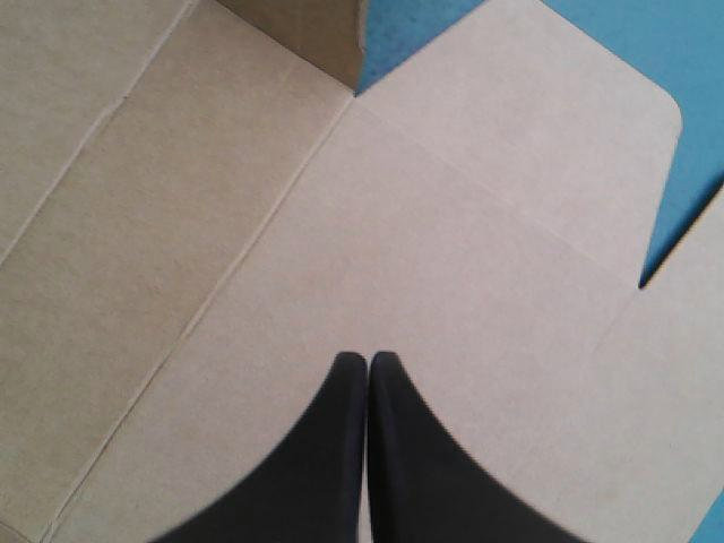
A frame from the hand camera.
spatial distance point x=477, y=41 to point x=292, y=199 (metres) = 0.128
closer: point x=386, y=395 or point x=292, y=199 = point x=386, y=395
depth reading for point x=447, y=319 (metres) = 0.294
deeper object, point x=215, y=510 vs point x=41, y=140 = point x=41, y=140
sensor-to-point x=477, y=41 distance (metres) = 0.296
